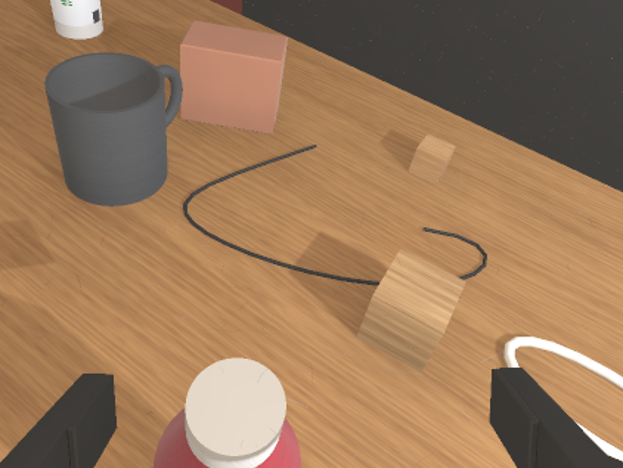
How far is the block at pixel 411,310 from where the picture was taken?
Options: 32.3 cm | 45.3 cm
Answer: 32.3 cm
What is the depth separation between the bottle at pixel 226,461 and the cube at pixel 431,158, the farther of the two?
Options: 15.4 cm | 31.4 cm
Answer: 31.4 cm
Range to pixel 486,309?
Options: 39.4 cm | 77.4 cm
Answer: 39.4 cm
Say how much deeper pixel 201,157 sits than pixel 275,381.
Options: 28.9 cm | 14.6 cm
Answer: 28.9 cm
What's the camera depth reading for the mug at pixel 112,140?
Options: 73.1 cm | 35.9 cm | 51.2 cm | 25.2 cm
Answer: 35.9 cm
Please compare pixel 589,195 and pixel 232,267 and say which is nearer to the camera.
Options: pixel 232,267 | pixel 589,195
Answer: pixel 232,267
Checking: how far is the mug at pixel 112,140 from the bottle at pixel 226,461?
Options: 12.2 cm | 26.6 cm
Answer: 26.6 cm
Depth to pixel 606,375, please.
Options: 36.6 cm | 87.1 cm | 23.7 cm | 56.5 cm
Answer: 36.6 cm
